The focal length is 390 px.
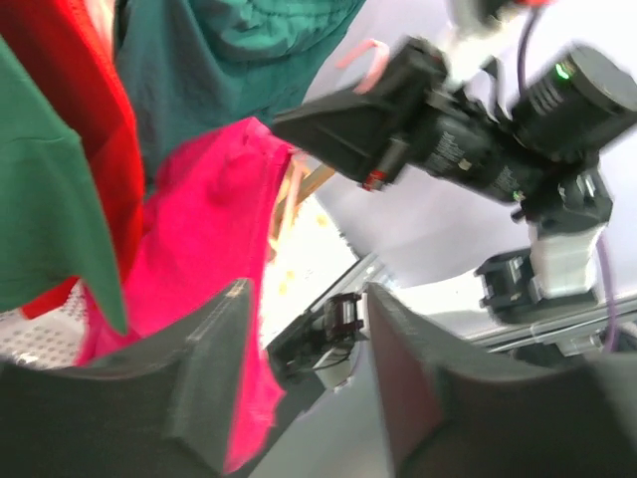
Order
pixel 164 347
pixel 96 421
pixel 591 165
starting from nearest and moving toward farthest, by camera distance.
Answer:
pixel 96 421, pixel 164 347, pixel 591 165

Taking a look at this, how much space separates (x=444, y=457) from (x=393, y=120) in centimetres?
24.1

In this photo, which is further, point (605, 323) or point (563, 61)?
point (605, 323)

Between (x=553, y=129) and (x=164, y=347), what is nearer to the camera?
(x=164, y=347)

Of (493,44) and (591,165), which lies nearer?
(493,44)

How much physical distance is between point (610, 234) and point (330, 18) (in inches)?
22.96

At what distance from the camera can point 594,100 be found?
8.68 inches

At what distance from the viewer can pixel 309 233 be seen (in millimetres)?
862

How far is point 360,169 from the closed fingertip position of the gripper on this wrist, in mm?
178

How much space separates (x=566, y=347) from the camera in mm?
733

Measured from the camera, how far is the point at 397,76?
0.258 metres

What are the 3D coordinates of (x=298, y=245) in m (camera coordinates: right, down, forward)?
(-0.027, 0.006, 0.828)

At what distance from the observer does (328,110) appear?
0.284 m

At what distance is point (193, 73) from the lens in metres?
0.484

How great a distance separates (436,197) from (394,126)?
1.870 feet

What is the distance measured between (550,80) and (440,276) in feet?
2.292

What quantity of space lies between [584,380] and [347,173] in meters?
0.284

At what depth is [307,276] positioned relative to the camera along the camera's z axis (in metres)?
0.805

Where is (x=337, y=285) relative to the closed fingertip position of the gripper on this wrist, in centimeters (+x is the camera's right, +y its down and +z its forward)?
(6.0, 7.4, 69.7)

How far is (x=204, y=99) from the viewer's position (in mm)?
550

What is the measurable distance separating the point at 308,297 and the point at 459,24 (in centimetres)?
60.4

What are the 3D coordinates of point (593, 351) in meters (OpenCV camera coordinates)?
(0.521, 0.200, 0.710)

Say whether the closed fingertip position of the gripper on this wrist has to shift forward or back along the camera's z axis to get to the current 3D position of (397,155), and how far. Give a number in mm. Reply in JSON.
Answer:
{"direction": "forward", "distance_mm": 132}

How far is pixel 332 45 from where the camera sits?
2.157ft

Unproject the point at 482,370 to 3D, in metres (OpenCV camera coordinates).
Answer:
(0.030, 0.022, 0.067)

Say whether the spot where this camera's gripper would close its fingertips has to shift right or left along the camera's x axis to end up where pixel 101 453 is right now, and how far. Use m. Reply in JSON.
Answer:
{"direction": "left", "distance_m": 0.027}

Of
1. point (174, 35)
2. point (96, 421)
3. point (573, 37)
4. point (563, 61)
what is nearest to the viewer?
point (96, 421)
